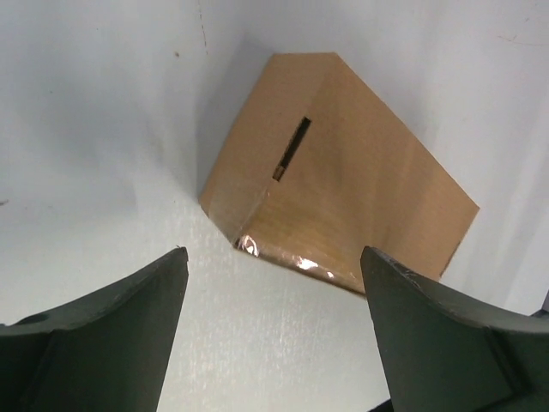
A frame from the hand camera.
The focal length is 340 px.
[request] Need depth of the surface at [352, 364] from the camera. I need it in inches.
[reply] 12.9 inches.
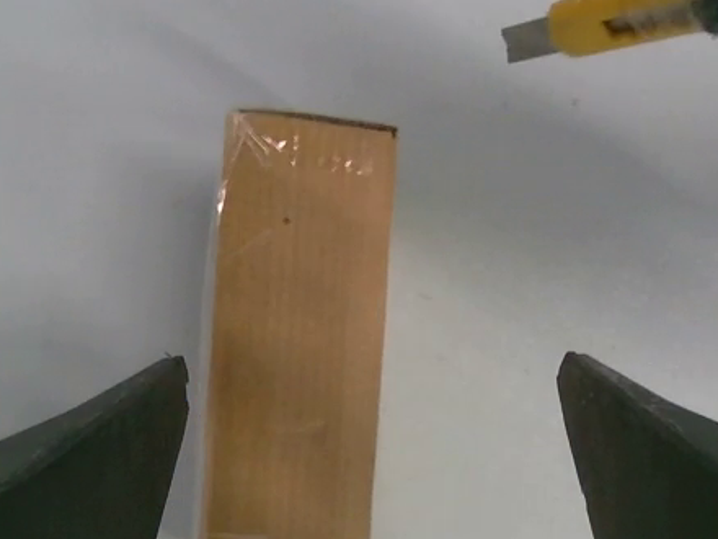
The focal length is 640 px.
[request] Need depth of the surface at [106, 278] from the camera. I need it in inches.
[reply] 10.7 inches.
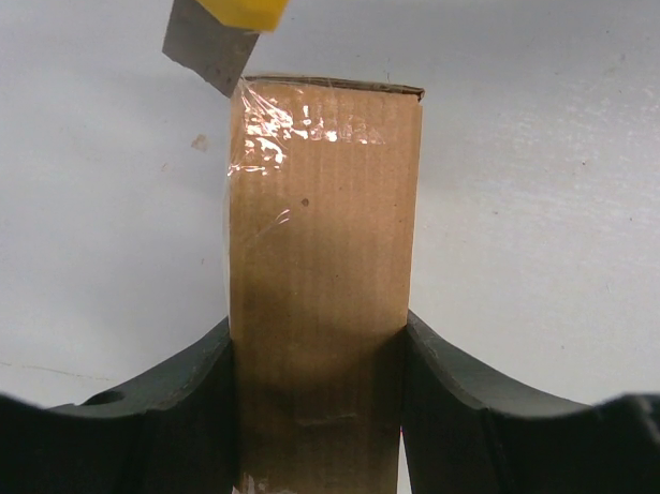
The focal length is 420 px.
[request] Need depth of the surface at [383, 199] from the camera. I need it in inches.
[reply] 4.4 inches.
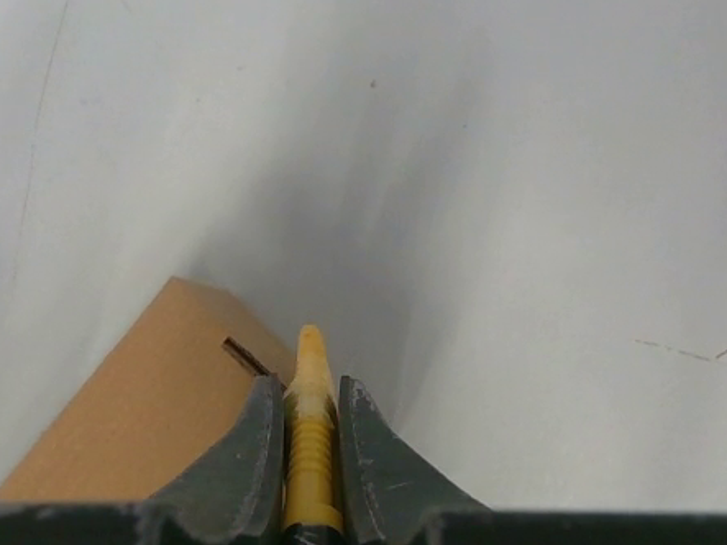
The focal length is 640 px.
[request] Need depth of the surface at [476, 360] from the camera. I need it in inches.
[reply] 9.5 inches.
